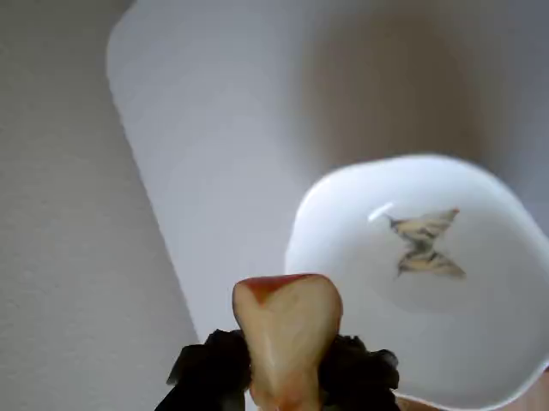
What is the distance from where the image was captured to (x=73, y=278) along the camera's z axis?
279 mm

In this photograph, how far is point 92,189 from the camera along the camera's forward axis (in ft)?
1.006

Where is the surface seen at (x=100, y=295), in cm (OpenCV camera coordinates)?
(-14.6, 6.9, 29.1)

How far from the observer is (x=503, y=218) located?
0.134 meters

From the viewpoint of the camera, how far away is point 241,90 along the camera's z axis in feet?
0.774

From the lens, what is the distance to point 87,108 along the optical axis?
1.044 ft

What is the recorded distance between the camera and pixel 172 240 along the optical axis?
34.9 centimetres

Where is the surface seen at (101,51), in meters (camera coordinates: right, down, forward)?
(-0.158, -0.184, 0.317)

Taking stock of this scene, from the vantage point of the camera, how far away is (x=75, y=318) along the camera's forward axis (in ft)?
0.896

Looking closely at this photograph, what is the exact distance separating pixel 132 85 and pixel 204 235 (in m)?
0.173

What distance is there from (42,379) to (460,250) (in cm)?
31.9

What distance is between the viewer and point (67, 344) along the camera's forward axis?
264mm

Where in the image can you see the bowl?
[480, 342]

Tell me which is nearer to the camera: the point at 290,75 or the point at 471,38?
the point at 471,38

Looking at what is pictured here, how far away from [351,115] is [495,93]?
7.4cm

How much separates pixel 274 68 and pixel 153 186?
191 millimetres

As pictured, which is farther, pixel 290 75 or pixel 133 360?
pixel 133 360

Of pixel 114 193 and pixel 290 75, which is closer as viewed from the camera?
pixel 290 75
